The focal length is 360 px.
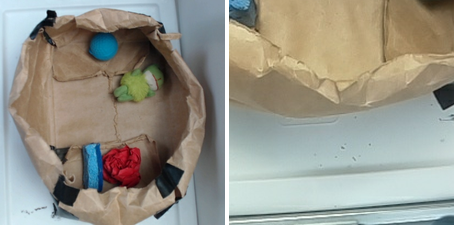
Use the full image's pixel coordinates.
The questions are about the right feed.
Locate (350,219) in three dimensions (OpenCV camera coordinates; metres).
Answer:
(0.008, 0.081, 0.281)

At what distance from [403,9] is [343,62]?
65mm

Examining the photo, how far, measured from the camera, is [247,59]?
161 mm

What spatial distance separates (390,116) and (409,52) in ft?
0.176

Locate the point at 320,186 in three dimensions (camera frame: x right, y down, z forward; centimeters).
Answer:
(-1.5, 5.6, 28.0)

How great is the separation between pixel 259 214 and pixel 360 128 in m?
0.103

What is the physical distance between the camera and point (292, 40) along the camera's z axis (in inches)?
11.28

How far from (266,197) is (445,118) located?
5.99 inches

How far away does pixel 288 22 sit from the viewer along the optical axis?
287 millimetres

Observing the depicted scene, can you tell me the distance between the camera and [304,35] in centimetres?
28.9

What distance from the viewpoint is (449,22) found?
0.307 meters

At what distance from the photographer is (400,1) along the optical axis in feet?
0.993

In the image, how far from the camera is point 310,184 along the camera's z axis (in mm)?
279

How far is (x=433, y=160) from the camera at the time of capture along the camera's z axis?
0.294m

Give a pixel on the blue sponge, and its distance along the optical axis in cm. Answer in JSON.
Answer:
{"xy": [232, 0], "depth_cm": 24.0}
